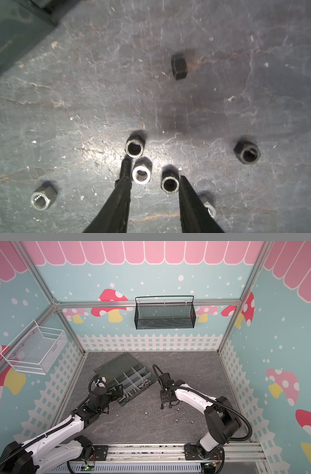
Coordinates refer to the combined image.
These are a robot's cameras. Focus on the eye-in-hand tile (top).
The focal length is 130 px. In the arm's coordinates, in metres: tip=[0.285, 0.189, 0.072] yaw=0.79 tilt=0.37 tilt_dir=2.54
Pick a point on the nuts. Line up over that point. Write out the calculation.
Nuts: pixel (141, 174)
Where the gripper would land: (156, 151)
Gap right in the image ≈ -0.017 m
Gap up in the image ≈ -0.025 m
Image right, in the arm's axes = (cos(yaw), sin(yaw)) = (cos(0.79), sin(0.79)) = (0.704, 0.710)
Image up, in the arm's axes = (-sin(yaw), cos(yaw)) = (-0.710, 0.704)
Move = gap right × image right + gap up × image up = -0.017 × (0.704, 0.710) + (-0.025) × (-0.710, 0.704) = (0.006, -0.030) m
Target = tip + move = (0.285, 0.189) + (0.006, -0.030) = (0.291, 0.159) m
Length of the move = √(0.006² + (-0.030)²) = 0.031 m
Lined up to begin with (within 0.02 m)? 0.031 ≥ 0.02, so no
